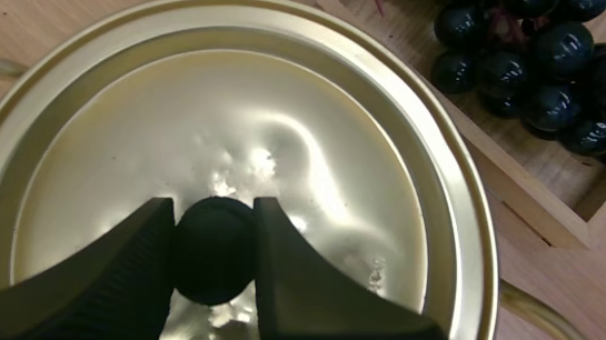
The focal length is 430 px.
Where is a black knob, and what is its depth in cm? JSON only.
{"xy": [214, 270], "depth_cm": 11.5}
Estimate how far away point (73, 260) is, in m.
0.085
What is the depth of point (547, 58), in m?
0.165
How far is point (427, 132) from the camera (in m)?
0.143
